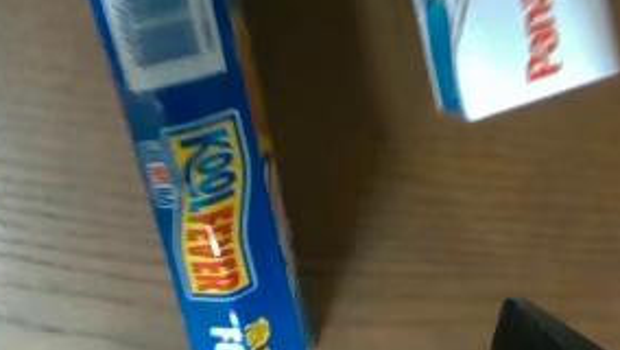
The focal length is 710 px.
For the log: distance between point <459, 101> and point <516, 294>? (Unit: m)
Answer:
~0.088 metres
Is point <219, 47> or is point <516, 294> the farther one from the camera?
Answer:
point <516, 294>
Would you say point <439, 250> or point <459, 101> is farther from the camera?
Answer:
point <439, 250>
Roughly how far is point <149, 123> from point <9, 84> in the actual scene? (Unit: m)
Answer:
~0.114 metres
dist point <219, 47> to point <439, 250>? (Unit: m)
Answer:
~0.157 metres
